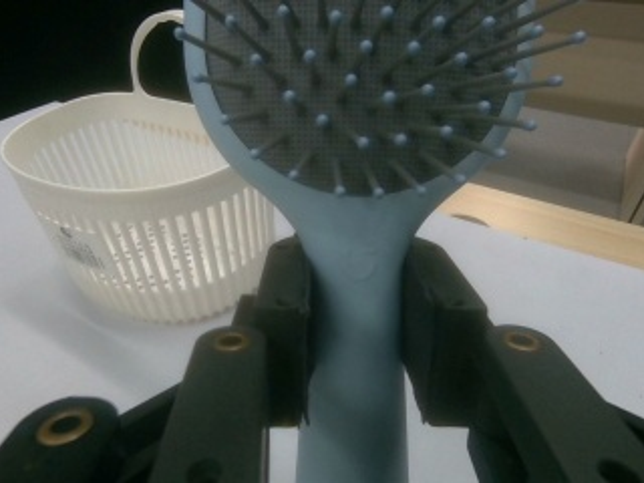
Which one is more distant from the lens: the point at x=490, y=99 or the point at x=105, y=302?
point at x=105, y=302
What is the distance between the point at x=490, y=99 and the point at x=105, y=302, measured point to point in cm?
26.1
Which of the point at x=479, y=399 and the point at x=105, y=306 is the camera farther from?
point at x=105, y=306
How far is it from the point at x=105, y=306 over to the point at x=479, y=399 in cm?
26.8
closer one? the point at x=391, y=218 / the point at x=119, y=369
point at x=391, y=218
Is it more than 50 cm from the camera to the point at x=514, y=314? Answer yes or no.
No.
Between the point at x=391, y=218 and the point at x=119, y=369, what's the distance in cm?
22.0
